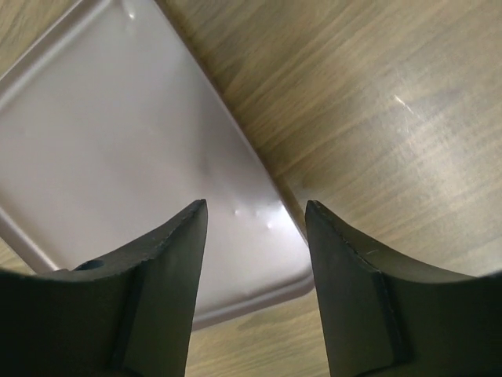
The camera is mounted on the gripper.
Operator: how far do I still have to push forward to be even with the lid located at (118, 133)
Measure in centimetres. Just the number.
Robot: 5.7
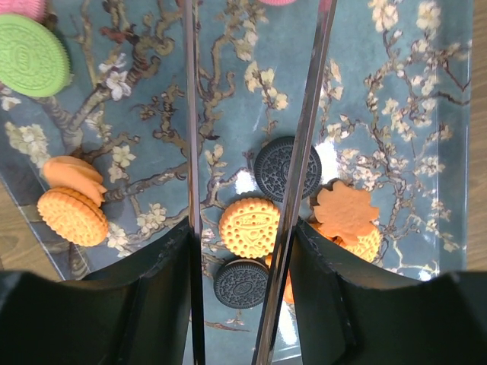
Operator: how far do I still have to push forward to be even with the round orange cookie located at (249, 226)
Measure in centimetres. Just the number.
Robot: 3.1
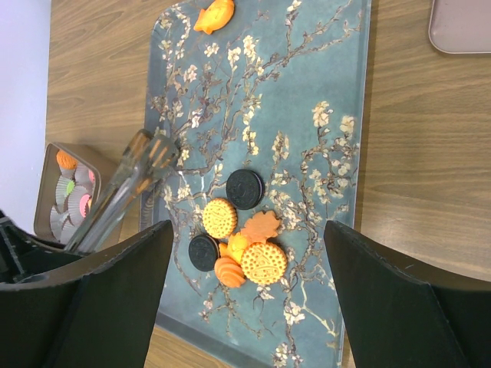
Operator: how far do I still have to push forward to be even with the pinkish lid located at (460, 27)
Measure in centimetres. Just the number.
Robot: 16.6
